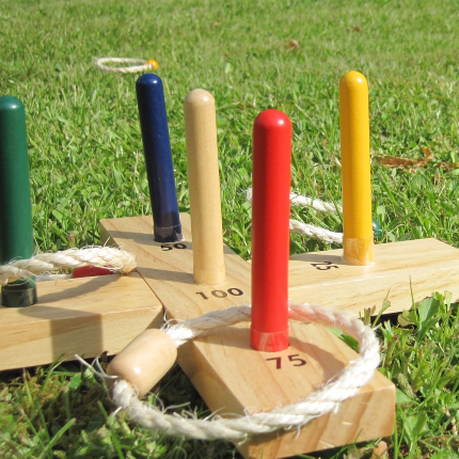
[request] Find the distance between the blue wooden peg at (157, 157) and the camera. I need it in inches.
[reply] 32.5 in.
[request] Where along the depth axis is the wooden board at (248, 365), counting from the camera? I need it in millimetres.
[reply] 663 mm.
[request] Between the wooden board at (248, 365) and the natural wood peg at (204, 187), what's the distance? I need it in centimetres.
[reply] 14.3 cm.
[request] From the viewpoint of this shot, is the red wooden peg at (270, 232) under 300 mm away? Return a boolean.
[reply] False
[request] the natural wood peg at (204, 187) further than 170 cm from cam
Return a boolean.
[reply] False
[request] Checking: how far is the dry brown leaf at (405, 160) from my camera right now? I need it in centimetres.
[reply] 121.8 cm.
